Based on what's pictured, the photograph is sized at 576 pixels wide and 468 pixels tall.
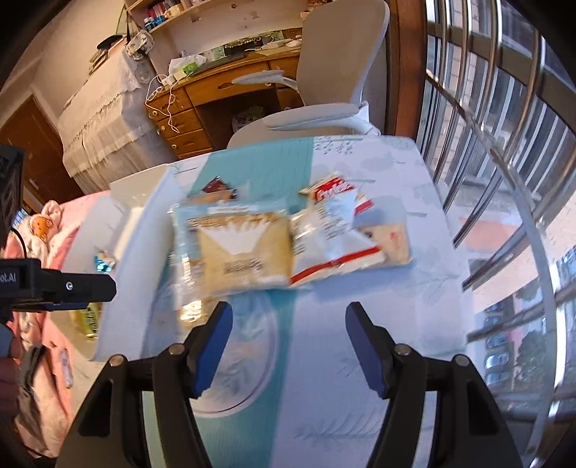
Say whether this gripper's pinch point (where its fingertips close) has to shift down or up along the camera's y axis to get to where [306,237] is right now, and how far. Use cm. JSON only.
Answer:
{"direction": "up", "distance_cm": 4.6}

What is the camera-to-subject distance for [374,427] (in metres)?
0.154

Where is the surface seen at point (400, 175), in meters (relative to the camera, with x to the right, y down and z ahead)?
(0.176, -0.114, 0.304)

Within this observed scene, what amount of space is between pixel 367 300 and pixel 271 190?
0.704ft

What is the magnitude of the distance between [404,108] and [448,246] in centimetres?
62.8

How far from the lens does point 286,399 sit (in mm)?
188

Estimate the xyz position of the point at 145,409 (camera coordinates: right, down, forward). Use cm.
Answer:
(-20.1, 22.6, 19.4)

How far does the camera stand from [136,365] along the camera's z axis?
0.208 ft

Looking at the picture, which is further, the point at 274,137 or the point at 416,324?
the point at 274,137

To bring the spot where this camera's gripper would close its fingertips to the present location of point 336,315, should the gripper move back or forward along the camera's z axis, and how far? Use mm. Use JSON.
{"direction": "forward", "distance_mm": 95}

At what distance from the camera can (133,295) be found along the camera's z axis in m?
0.230

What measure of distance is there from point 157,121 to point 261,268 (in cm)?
140.7

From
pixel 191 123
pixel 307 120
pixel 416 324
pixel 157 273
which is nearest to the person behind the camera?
pixel 416 324

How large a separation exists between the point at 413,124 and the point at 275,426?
35.77 inches

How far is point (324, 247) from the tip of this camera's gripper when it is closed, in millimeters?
82

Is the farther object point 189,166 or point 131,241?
point 189,166

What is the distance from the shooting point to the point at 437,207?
26.2 cm

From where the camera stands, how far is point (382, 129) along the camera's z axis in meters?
0.822

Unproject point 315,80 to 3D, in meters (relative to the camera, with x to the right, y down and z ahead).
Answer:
(0.096, -0.605, 0.626)

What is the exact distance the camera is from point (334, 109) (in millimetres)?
423

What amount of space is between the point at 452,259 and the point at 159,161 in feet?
5.549

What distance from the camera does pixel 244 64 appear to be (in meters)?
0.743

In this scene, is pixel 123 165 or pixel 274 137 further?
pixel 123 165

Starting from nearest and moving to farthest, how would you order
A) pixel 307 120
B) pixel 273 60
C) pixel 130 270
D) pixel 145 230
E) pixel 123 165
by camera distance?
1. pixel 130 270
2. pixel 145 230
3. pixel 307 120
4. pixel 273 60
5. pixel 123 165

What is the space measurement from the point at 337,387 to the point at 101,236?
20.41 inches

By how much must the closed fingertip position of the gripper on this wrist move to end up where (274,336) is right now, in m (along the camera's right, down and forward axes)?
(-0.017, 0.060, 0.097)

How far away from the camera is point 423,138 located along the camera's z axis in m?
0.626
